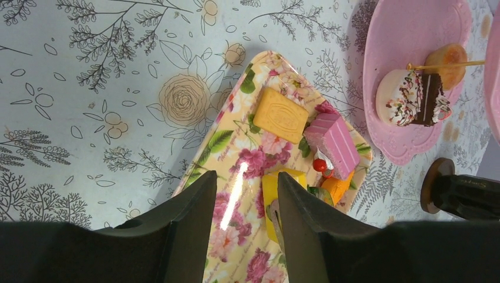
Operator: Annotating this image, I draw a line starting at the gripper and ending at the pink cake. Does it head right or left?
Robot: right
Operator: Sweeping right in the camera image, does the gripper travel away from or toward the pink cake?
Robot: toward
